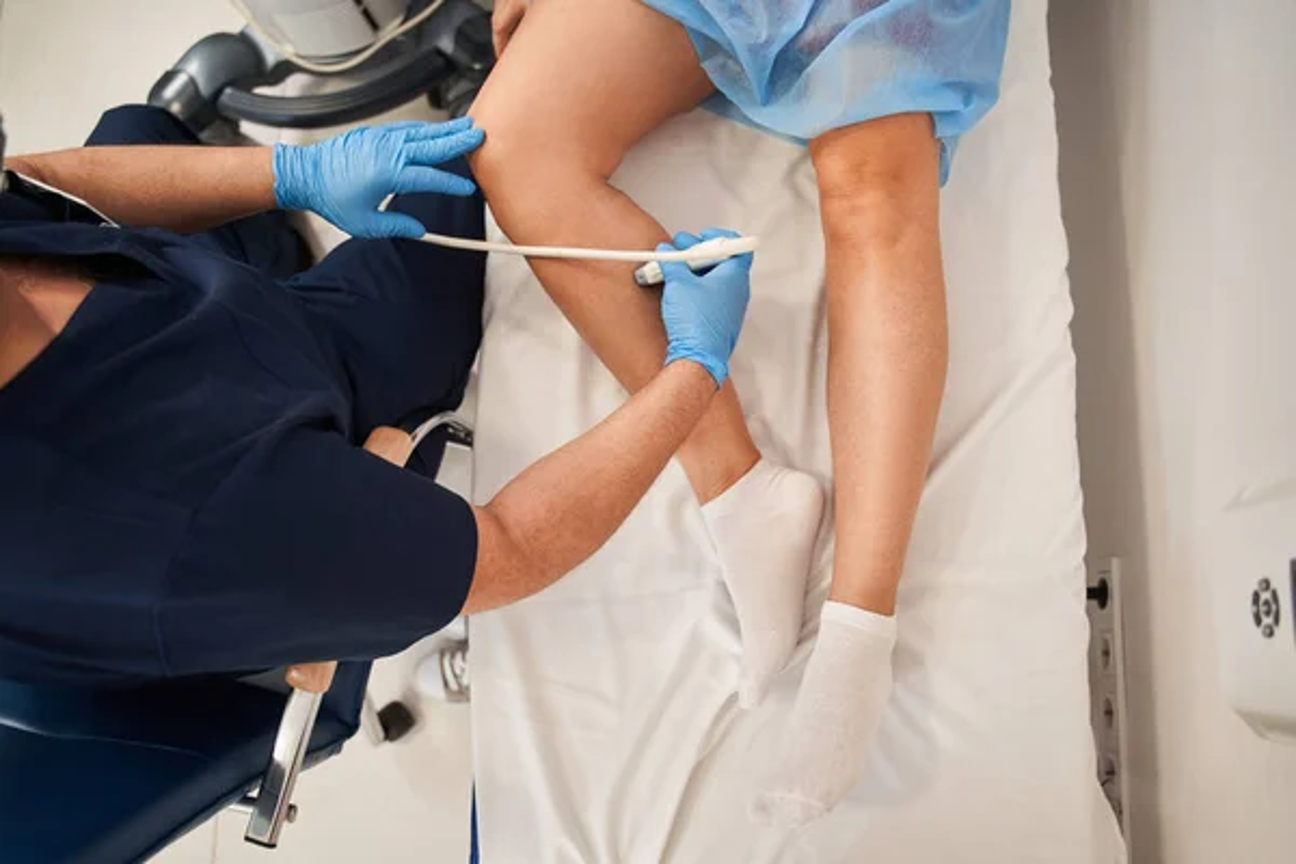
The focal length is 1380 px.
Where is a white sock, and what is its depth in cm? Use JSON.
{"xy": [765, 564], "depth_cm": 114.8}
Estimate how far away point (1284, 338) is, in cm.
103.0
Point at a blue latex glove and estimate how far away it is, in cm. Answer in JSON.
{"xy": [372, 173], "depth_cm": 115.6}
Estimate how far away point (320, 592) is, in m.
0.929
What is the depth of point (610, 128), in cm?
119.0
